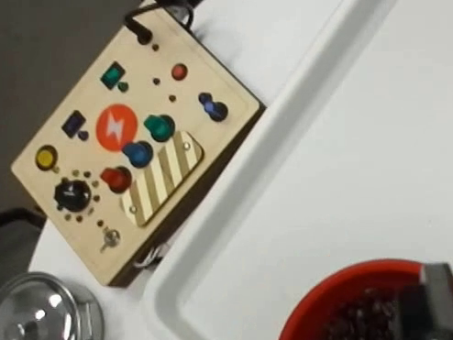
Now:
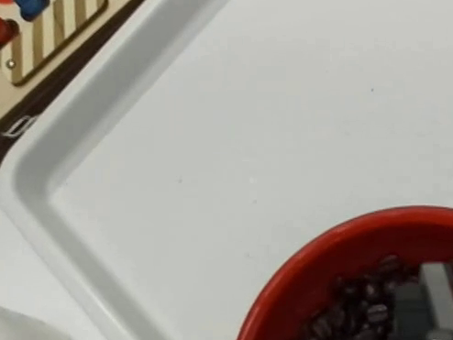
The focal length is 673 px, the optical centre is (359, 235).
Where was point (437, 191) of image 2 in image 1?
out of view
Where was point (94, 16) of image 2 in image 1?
[195, 166]
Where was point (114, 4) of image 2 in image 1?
[209, 155]
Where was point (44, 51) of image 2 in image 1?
[159, 197]
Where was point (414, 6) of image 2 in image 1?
out of view
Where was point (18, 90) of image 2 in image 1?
[143, 230]
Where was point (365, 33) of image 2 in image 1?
[418, 170]
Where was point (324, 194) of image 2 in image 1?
hidden
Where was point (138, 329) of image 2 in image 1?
out of view
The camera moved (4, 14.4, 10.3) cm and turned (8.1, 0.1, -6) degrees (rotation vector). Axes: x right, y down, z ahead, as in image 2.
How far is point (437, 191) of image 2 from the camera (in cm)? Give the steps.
Same point in image 1: out of view, so can't triangulate
Estimated depth ≈ 34.8 cm
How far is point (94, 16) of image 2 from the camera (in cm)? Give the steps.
Same point in image 1: (195, 166)
Lens distortion: small
Without the rotation = (195, 166) rotated by (-8.1, -0.1, 6) degrees = (198, 244)
Parallax in y = 244 − 16 = 228 px
Pixels from centre = 244 − 235 = 9 px
Depth = (focal length × move down − pixels from centre × move ahead) / parallax = (673 × 14.4 − 9 × 10.3) / 228 = (9691.2 − 92.7) / 228 = 9598.5 / 228 = 42.1 cm
